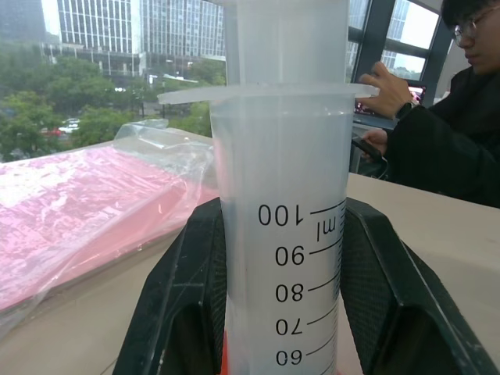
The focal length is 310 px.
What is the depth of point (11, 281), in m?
0.208
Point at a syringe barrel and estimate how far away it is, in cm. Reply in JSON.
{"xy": [283, 146], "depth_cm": 7.1}
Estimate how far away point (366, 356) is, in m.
0.069
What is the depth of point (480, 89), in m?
0.807
